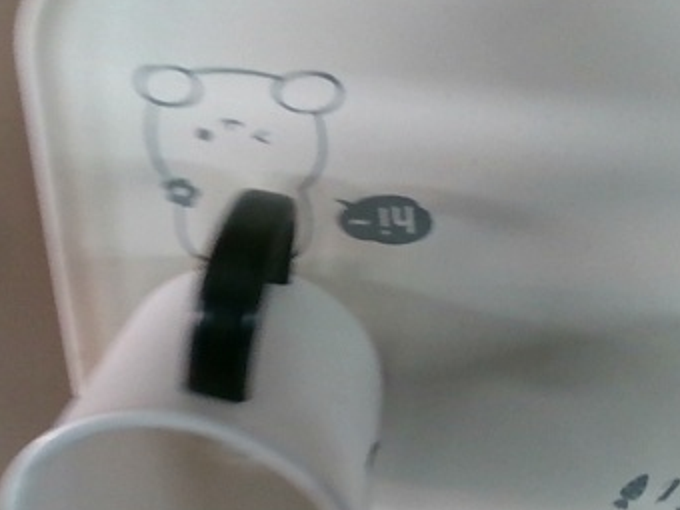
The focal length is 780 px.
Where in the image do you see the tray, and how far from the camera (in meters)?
[505,47], 0.211 meters

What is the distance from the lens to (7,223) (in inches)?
9.98

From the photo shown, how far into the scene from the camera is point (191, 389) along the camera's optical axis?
0.180 meters

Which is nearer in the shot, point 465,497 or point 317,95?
point 317,95

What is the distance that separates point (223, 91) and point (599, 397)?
15.4 cm

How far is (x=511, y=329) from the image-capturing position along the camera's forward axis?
0.249 metres

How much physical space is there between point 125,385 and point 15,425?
0.133m

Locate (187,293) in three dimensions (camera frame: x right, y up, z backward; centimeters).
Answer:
(-4.8, -1.2, -23.8)

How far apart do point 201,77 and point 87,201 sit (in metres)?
0.057

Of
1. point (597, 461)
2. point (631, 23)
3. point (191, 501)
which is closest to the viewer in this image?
point (631, 23)

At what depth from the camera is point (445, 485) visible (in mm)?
280

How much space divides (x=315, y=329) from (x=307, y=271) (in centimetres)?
3.0

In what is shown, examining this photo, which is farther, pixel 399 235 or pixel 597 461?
pixel 597 461

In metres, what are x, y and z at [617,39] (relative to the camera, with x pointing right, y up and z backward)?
(0.072, 0.056, -0.207)

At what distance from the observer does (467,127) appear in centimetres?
22.2

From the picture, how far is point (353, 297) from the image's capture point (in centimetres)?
25.0

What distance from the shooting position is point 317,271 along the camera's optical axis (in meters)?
0.248

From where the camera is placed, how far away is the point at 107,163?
0.782 feet
